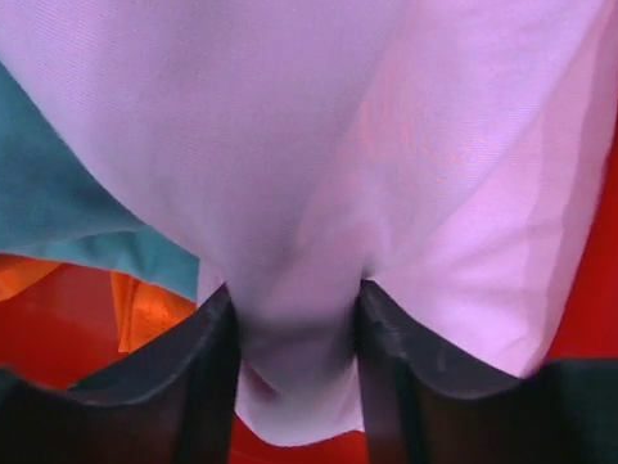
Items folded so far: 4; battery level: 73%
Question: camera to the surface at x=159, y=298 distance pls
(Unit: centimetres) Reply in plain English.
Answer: Depth: 21.2cm.

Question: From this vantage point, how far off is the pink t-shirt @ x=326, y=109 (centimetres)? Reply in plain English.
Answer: Looks like 11.1cm.

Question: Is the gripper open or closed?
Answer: The gripper is closed around some bunched fabric.

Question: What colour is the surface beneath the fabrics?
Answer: Bright red

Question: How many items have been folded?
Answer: So far, 4 items have been folded.

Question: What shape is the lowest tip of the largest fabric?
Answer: Rounded

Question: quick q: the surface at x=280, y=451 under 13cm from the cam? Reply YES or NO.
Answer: NO

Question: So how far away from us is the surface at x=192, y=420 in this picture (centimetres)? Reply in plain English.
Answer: 7.6cm.

